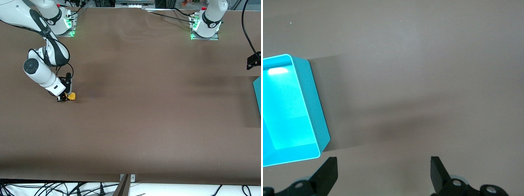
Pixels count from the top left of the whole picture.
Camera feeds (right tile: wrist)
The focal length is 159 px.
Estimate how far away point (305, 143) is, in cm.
59.2
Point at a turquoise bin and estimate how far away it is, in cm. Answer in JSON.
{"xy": [310, 94], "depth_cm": 49.6}
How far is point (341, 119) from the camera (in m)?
0.57
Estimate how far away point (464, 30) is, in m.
0.50
